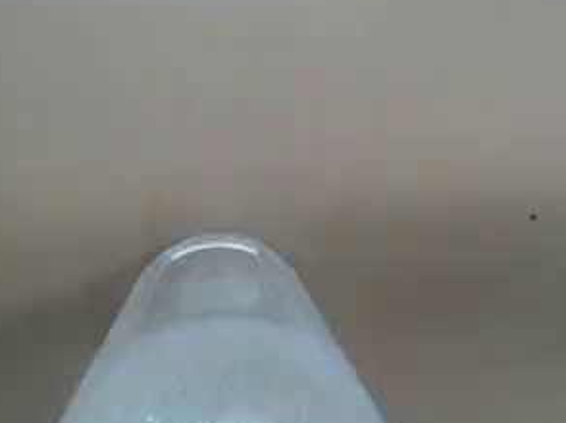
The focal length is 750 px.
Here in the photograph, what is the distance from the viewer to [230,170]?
0.36 metres

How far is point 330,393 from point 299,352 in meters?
0.02

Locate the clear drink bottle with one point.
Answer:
(218, 350)

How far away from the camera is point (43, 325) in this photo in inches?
14.74

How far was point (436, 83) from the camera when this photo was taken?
347 millimetres

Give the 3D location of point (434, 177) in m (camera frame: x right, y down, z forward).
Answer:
(0.071, -0.015, 0.357)

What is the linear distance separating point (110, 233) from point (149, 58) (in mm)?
85

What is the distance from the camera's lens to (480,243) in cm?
36.3

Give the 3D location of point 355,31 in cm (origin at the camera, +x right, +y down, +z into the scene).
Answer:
(3.2, -7.9, 34.3)

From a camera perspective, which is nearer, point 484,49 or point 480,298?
point 484,49

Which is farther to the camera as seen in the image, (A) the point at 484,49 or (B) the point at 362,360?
(B) the point at 362,360

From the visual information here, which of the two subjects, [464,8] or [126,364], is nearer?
[126,364]

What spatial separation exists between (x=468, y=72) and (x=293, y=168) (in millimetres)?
90

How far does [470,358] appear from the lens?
0.38 m

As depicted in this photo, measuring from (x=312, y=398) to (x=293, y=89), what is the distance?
0.20 metres

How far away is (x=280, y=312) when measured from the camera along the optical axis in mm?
244

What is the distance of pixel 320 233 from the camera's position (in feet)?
1.19

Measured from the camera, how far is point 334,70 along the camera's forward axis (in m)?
0.35
